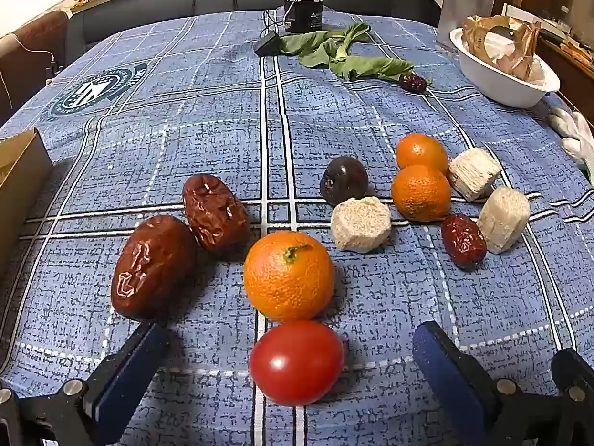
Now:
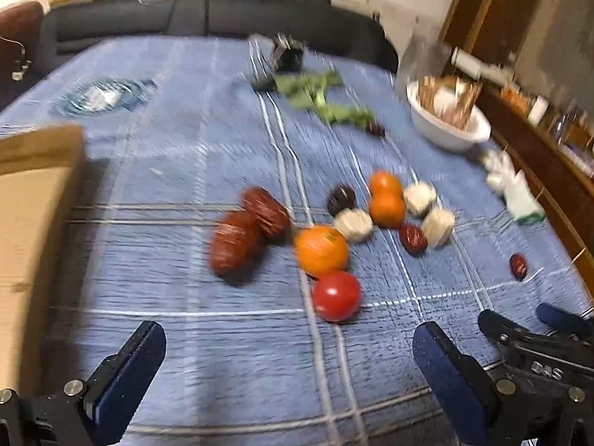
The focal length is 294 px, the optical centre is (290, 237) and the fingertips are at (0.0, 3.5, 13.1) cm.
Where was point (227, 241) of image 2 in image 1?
[127, 269]
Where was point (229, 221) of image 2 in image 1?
[140, 236]
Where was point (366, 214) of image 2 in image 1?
[385, 202]
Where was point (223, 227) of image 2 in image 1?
[130, 245]
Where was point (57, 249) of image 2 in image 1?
out of view
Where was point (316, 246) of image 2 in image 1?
[264, 272]
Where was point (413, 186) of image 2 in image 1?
[466, 155]
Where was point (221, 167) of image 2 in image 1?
[184, 152]
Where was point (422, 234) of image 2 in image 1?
[479, 231]
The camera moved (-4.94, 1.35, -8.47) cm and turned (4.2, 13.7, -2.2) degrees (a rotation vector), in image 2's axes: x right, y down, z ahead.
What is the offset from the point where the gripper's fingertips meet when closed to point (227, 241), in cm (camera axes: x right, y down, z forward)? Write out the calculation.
Same point in image 1: (127, 269)
Lens distortion: significant, but it mostly cancels in the depth
Without the rotation = (127, 269) rotated by (-4.2, -13.7, 2.2) degrees = (14, 290)
Parallax in x = 14 − 227 = -213 px
Pixels from centre = 14 − 290 = -276 px
Depth = (focal length × move right − pixels from centre × move ahead) / parallax = (294 × (-4.94) − (-276) × (-8.47)) / (-213) = (-1452.36 − 2337.72) / (-213) = -3790.08 / (-213) = 17.8 cm
Right of the camera = (x − centre x) × depth / focal length = (227 − 290) × 17.8 / 294 = -3.8 cm
Down from the camera = (y − centre y) × depth / focal length = (241 − 237) × 17.8 / 294 = 0.2 cm
Offset = (right, down, depth) − fingertips = (-3.8, 0.2, 17.8) − (0.0, 3.5, 13.1) = (-3.8, -3.3, 4.7) cm
Between the fingers? no
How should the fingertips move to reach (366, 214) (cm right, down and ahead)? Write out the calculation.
Same point in image 1: (385, 202)
Lens distortion: small
Without the rotation = (385, 202) rotated by (-4.2, -13.7, 2.2) degrees = (312, 227)
Parallax in x = 312 − 366 = -54 px
Pixels from centre = 312 − 290 = 22 px
Depth = (focal length × move right − pixels from centre × move ahead) / parallax = (294 × (-4.94) − 22 × (-8.47)) / (-54) = (-1452.36 − (-186.34)) / (-54) = -1266.02 / (-54) = 23.4 cm
Right of the camera ≈ 6.2 cm
Down from the camera ≈ -1.9 cm
Offset = (right, down, depth) − fingertips = (6.2, -1.9, 23.4) − (0.0, 3.5, 13.1) = (6.2, -5.4, 10.3) cm
Between the fingers? no
